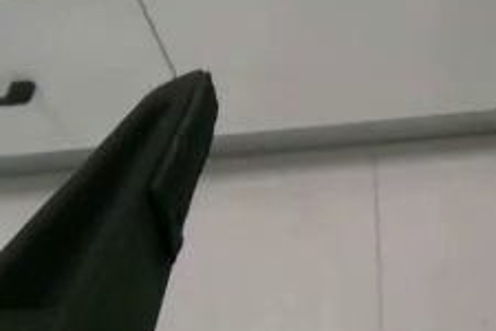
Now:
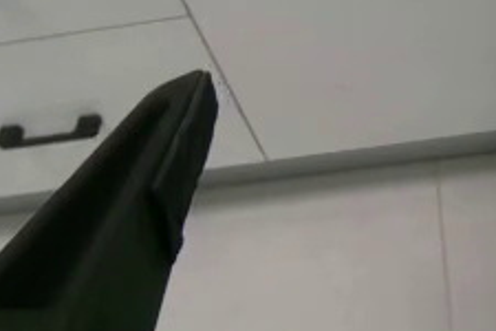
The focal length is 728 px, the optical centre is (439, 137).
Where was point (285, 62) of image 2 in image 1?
[226, 36]
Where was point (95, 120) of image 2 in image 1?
[28, 86]
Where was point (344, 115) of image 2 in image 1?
[284, 93]
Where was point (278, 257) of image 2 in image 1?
[213, 234]
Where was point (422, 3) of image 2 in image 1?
out of view
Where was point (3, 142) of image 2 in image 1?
out of view
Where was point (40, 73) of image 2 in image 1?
out of view
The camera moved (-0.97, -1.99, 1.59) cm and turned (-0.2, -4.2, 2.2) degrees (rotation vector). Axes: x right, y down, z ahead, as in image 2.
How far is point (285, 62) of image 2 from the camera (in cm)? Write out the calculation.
Same point in image 1: (226, 36)
Lens distortion: small
With the camera's turn undone = (226, 36) rotated by (0.2, 4.2, -2.2) degrees = (279, 42)
Shift in y = 42 − 62 = -20 px
Pixels from centre = 42 − 137 = -95 px
Depth = (focal length × move down − pixels from centre × move ahead) / shift = (728 × (-1.99) − (-95) × 1.59) / (-20) = (-1448.72 − (-151.05)) / (-20) = -1297.67 / (-20) = 64.9 cm
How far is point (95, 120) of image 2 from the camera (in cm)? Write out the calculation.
Same point in image 1: (28, 86)
Lens distortion: small
With the camera's turn undone = (28, 86) rotated by (0.2, 4.2, -2.2) degrees = (94, 100)
Shift in y = 100 − 120 = -20 px
Pixels from centre = 100 − 137 = -37 px
Depth = (focal length × move down − pixels from centre × move ahead) / shift = (728 × (-1.99) − (-37) × 1.59) / (-20) = (-1448.72 − (-58.83)) / (-20) = -1389.89 / (-20) = 69.5 cm
